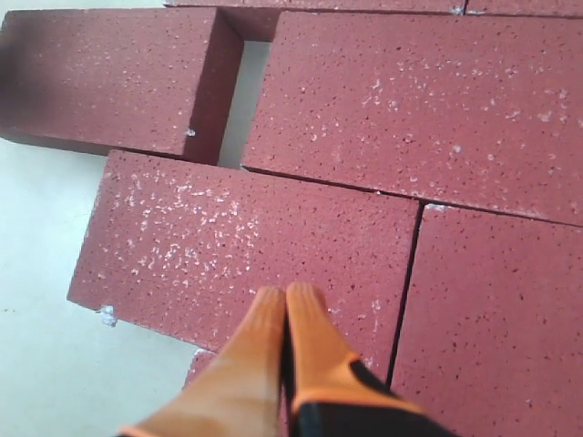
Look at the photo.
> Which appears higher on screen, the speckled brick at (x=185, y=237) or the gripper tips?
the speckled brick at (x=185, y=237)
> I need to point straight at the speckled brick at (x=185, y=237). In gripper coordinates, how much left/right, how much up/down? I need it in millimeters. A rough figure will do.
71 mm left / 64 mm down
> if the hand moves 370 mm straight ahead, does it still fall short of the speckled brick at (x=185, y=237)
no
